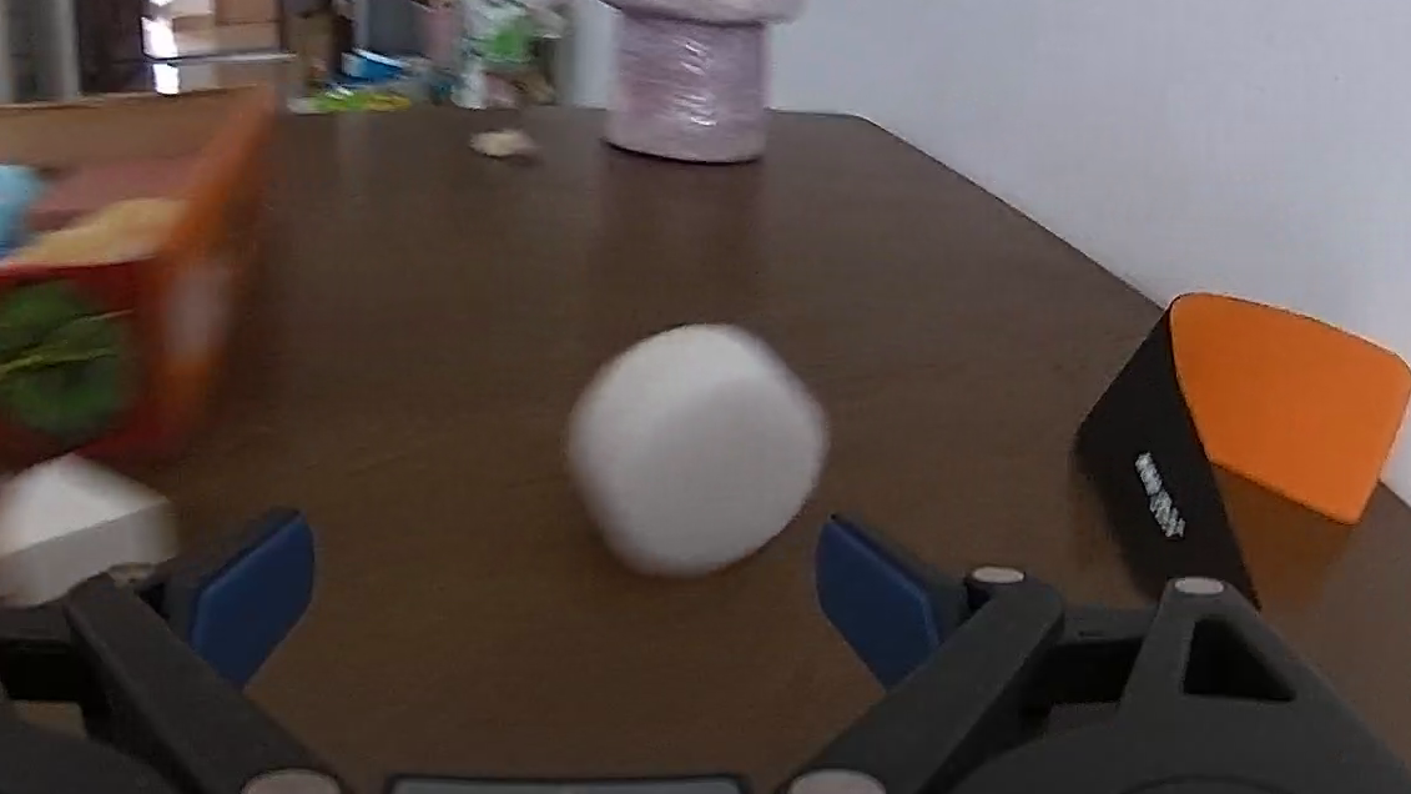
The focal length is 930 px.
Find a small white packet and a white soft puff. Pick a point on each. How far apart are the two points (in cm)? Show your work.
Small white packet: at (69, 528), depth: about 21.2 cm
White soft puff: at (699, 447), depth: about 22.0 cm
Difference in the image plane: about 16.3 cm
Depth difference = 22.0 - 21.2 = 0.8 cm
Total distance = sqrt(difference in the image plane^2 + depth difference^2) = sqrt(16.3^2 + 0.8^2) = 16.3 cm
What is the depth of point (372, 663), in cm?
20.8
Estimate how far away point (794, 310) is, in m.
0.39
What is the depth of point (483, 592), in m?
0.23
